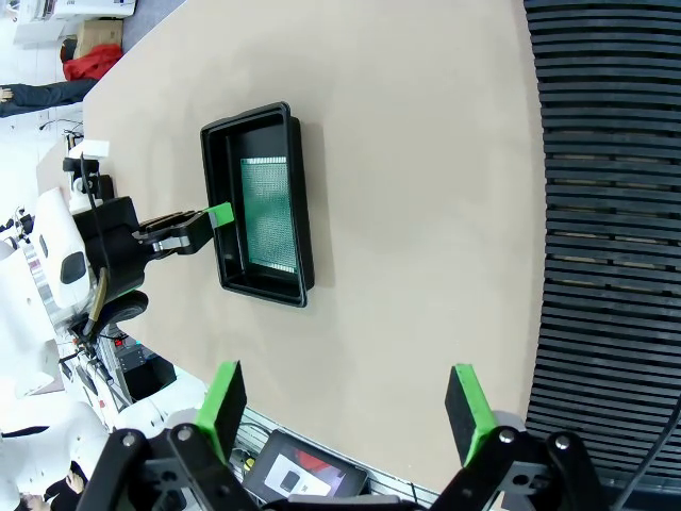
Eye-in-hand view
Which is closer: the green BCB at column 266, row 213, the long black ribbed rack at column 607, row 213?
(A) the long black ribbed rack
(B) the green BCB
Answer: A
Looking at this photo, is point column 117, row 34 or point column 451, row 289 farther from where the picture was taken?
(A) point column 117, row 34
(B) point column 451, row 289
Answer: A
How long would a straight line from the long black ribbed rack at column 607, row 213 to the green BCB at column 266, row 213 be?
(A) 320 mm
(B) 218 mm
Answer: A
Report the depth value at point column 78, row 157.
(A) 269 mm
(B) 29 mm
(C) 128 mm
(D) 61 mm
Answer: A
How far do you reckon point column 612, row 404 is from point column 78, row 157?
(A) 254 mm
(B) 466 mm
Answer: B
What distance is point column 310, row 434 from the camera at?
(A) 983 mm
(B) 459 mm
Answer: B
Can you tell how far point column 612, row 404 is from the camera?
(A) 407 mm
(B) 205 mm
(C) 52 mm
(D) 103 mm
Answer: B
